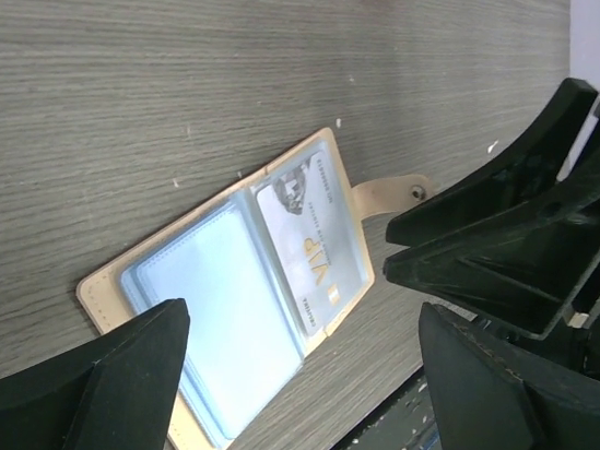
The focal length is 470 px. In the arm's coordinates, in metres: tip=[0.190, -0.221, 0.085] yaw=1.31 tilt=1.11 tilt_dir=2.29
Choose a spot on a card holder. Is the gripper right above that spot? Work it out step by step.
Card holder: pixel (260, 258)
Going straight down, the gripper lands at: (189, 297)
Offset right in the image ≈ 0.042 m
Offset up in the image ≈ 0.014 m
Image right, in the arm's axes = (cos(yaw), sin(yaw)) = (cos(1.31), sin(1.31)) = (0.258, 0.966)
Image up, in the arm's axes = (-sin(yaw), cos(yaw)) = (-0.966, 0.258)
Move = offset right × image right + offset up × image up = 0.042 × (0.258, 0.966) + 0.014 × (-0.966, 0.258) = (-0.003, 0.044) m
Goal = tip + move = (0.190, -0.221) + (-0.003, 0.044) = (0.187, -0.177) m
Length of the move = √((-0.003)² + 0.044²) = 0.044 m
Lined up (within 0.02 m)? 0.044 ≥ 0.02, so no
